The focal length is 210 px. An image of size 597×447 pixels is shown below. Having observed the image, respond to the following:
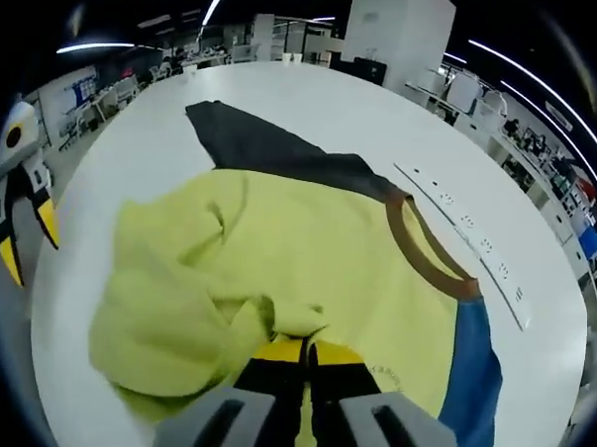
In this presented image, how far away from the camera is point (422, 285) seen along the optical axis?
0.141 metres

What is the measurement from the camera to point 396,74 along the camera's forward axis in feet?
5.899

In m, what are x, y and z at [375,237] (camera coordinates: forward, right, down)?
(0.168, 0.065, 0.012)

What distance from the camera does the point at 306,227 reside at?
167mm

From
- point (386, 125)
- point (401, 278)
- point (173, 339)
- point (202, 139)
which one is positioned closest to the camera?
point (173, 339)

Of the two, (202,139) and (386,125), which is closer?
(202,139)

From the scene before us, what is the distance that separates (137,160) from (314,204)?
283mm

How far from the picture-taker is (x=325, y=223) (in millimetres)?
174

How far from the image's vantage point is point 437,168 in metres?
0.292

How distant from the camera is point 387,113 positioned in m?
0.455

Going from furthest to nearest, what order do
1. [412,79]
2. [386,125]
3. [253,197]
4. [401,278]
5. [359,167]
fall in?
[412,79]
[386,125]
[359,167]
[253,197]
[401,278]

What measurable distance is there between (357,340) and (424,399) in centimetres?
7.0

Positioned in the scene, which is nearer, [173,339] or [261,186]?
[173,339]

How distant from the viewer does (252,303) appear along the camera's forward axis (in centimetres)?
11.8

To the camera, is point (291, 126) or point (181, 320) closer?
point (181, 320)

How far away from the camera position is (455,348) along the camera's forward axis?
0.347ft

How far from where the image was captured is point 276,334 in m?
0.099

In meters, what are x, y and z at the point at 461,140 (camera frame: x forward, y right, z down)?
(0.476, 0.512, -0.281)

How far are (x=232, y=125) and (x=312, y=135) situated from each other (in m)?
0.130

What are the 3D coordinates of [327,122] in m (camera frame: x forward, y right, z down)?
(0.342, 0.050, -0.184)

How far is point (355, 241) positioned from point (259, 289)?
0.085 metres

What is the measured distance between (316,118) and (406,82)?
245.1cm

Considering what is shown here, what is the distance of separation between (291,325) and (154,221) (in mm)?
143
